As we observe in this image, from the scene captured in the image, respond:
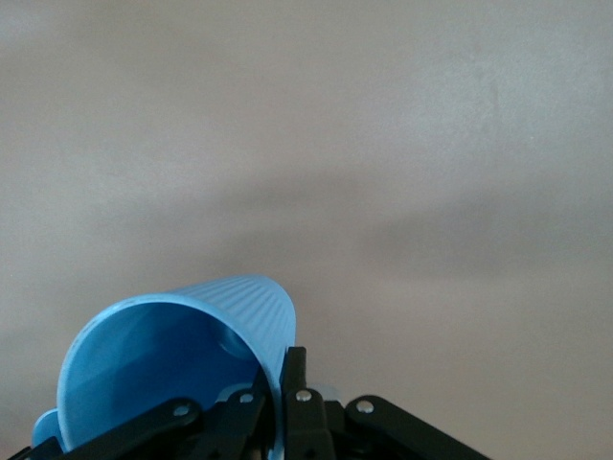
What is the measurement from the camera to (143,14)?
35.1 cm

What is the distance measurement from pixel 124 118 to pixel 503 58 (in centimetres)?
36.1

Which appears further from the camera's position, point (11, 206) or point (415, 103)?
point (11, 206)

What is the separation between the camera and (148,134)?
14.80 inches

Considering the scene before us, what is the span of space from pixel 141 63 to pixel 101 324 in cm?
31.3

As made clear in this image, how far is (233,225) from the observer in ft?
1.257

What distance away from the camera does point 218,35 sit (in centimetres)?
34.4

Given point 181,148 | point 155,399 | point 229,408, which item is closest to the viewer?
point 229,408

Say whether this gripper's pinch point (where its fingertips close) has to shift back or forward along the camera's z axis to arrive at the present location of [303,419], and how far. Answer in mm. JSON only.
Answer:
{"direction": "back", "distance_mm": 61}

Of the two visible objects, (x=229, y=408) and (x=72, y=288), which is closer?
(x=229, y=408)

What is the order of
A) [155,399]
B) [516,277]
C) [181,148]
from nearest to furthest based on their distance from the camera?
[155,399] < [516,277] < [181,148]

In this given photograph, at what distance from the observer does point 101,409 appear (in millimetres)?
145

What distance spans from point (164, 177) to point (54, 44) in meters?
0.171

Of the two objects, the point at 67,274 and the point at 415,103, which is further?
the point at 67,274

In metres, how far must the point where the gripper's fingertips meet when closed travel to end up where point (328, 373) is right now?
0.258

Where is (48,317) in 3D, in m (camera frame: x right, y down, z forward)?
(-0.317, 0.105, 0.446)

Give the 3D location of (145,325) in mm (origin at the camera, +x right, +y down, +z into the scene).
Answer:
(-75, 43, 168)

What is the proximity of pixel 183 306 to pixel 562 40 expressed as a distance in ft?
1.159

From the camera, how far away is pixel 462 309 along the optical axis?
14.33 inches

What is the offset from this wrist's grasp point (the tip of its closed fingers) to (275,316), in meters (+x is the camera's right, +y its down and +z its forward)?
(-0.007, -0.014, 0.037)

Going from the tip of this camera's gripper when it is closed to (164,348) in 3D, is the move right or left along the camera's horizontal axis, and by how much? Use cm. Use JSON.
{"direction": "left", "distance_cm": 6.1}

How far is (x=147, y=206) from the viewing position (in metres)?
0.394

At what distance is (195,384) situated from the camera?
0.629ft

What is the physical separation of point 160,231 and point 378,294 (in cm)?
24.0

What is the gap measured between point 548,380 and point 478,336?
0.082 meters

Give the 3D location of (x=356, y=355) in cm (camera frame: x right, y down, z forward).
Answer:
(5.1, 13.1, 39.3)

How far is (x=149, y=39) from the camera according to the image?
35.5cm
